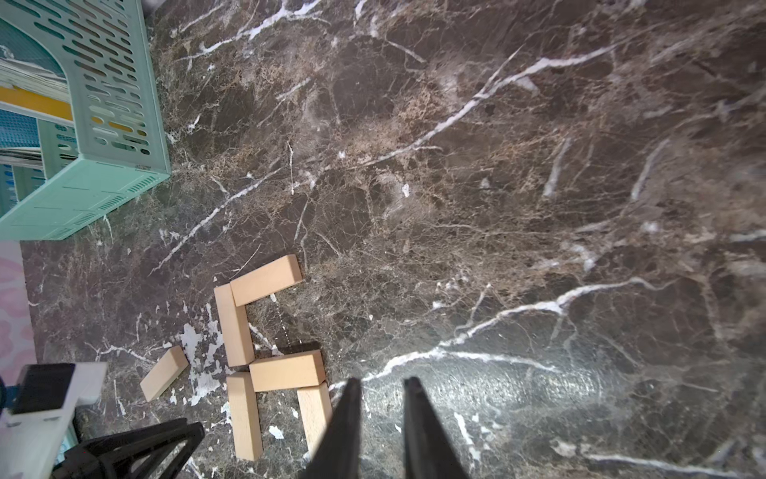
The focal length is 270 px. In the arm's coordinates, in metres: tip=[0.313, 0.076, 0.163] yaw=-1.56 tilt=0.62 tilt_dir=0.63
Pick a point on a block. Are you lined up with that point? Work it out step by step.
Block: pixel (275, 276)
Where the gripper would land if it went straight down: (447, 307)
Gap right in the picture ≈ -0.179 m
Gap up in the picture ≈ 0.019 m
Picture right, in the arm's axes = (cos(yaw), sin(yaw)) = (cos(-1.56), sin(-1.56)) = (0.011, -1.000)
Picture up, in the arm's axes = (-sin(yaw), cos(yaw)) = (1.000, 0.011)
Move = gap right * picture right + gap up * picture up = -0.179 * (0.011, -1.000) + 0.019 * (1.000, 0.011) = (0.017, 0.179) m
Target = tip + move = (0.313, 0.076) + (0.017, 0.179) = (0.330, 0.255) m
Distance to move = sqrt(0.017^2 + 0.179^2) = 0.180 m
Lined up (within 0.02 m)? 0.180 >= 0.02, so no
